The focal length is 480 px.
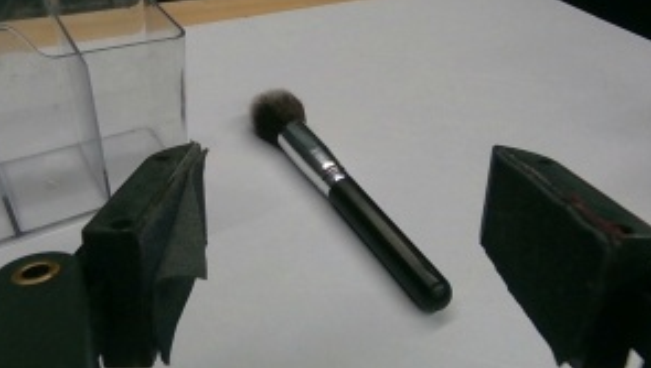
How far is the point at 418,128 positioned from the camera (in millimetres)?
328

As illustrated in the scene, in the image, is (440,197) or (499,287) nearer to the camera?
(499,287)

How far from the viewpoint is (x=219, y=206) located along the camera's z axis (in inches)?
9.66

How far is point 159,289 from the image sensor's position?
0.077 metres

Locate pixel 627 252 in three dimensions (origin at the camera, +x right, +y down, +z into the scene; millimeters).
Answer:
(42, 9, 69)

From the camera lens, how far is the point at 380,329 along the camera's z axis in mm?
207

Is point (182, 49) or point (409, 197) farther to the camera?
point (409, 197)

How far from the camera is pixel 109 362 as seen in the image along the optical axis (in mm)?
74

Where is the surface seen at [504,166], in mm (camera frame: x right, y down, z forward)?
(35, -4, 96)

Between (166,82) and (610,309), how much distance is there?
184mm

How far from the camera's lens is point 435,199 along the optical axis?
0.908 ft

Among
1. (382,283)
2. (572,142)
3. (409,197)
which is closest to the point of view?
(382,283)

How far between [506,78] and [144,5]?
11.94 inches

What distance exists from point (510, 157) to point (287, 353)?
0.131 metres

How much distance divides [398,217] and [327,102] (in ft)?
0.370

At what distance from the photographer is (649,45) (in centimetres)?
51.5

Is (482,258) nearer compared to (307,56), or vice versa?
(482,258)

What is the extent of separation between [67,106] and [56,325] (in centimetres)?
15.3

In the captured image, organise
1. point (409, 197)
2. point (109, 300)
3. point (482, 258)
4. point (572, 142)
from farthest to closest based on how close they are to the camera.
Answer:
1. point (572, 142)
2. point (409, 197)
3. point (482, 258)
4. point (109, 300)

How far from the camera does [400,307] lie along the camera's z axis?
218 mm

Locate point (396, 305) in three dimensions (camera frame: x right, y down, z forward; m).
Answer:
(0.031, 0.054, 0.218)

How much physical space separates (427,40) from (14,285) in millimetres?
427

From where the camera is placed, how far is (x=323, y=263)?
0.751ft
